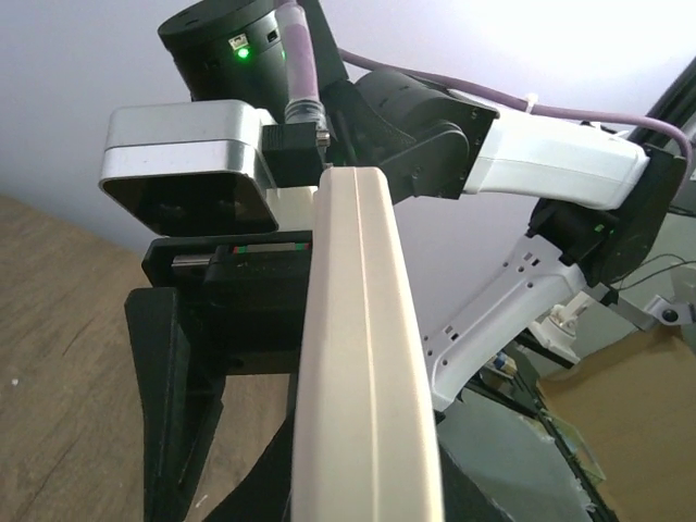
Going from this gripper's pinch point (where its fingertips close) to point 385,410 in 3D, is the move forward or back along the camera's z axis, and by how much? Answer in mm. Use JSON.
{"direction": "back", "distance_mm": 36}

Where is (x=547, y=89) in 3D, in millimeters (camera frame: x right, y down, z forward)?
(294, -264, 637)

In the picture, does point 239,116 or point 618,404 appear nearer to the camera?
point 239,116

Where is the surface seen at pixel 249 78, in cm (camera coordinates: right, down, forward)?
(-4.4, -8.0, 18.2)

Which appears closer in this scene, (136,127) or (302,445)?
(302,445)

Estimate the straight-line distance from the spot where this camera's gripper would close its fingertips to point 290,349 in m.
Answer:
0.097

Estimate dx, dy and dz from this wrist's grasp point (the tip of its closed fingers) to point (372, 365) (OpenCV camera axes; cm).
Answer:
(0.2, -1.9, -3.1)

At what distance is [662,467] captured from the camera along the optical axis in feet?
8.026

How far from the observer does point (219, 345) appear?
0.604 ft

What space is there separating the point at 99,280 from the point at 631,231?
0.594 meters

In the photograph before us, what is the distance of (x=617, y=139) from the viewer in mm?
330

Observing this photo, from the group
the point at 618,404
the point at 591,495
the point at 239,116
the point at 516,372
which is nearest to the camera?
the point at 239,116

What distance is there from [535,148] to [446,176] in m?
0.091

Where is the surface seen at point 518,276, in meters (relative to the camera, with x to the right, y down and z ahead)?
(0.159, 0.012, 0.408)

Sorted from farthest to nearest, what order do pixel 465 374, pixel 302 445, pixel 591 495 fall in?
1. pixel 591 495
2. pixel 465 374
3. pixel 302 445

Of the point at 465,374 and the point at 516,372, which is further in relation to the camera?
the point at 516,372

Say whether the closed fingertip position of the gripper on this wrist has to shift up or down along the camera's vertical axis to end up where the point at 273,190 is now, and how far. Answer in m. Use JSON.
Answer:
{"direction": "up", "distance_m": 0.058}

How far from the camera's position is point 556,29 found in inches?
23.71

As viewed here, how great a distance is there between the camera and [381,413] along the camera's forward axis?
0.192ft

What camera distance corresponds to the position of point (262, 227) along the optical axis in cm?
15.3

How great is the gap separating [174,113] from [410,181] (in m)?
0.139

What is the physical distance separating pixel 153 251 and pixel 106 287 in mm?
437

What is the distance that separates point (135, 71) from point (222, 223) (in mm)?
569

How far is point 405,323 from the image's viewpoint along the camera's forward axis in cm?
7.1

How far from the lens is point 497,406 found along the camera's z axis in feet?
2.783

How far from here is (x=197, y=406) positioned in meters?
0.169

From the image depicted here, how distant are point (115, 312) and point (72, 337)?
6.8 centimetres
